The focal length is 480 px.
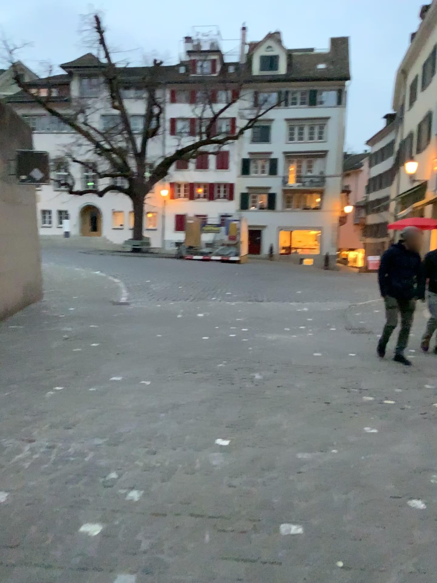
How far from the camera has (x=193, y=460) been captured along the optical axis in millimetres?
3016

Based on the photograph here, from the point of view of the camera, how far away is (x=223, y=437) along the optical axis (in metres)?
3.39

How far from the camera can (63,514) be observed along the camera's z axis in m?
2.34

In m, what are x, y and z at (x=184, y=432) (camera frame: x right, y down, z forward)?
(-0.24, 1.05, 3.43)

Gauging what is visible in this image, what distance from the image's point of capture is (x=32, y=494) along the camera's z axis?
250 cm

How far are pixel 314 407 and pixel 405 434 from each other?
0.77 m

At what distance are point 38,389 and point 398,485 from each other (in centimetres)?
293

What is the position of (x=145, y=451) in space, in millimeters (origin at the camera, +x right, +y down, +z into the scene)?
(-464, 1068, 3098)

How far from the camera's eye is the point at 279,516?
2438 mm

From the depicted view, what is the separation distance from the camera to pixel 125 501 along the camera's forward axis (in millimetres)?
2486

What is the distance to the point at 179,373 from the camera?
4855mm

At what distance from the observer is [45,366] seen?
187 inches

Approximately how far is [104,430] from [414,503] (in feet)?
6.64

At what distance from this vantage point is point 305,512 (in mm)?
2488

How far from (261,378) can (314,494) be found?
86.9 inches

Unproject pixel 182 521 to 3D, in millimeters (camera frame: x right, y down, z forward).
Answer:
(-173, 1153, 2346)
